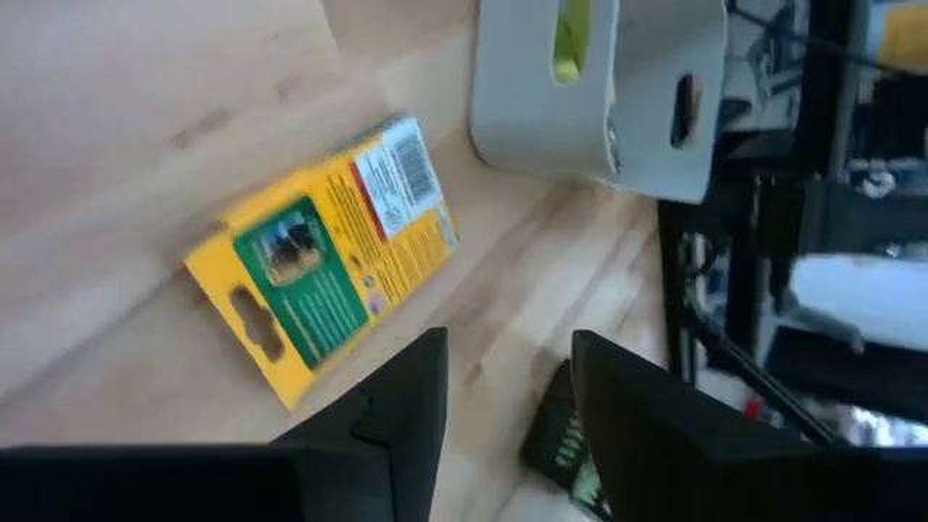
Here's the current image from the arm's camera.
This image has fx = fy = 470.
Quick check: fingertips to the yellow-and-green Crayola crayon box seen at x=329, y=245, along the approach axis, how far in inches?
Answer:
Approx. 3.0 inches
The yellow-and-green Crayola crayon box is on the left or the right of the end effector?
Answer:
Left
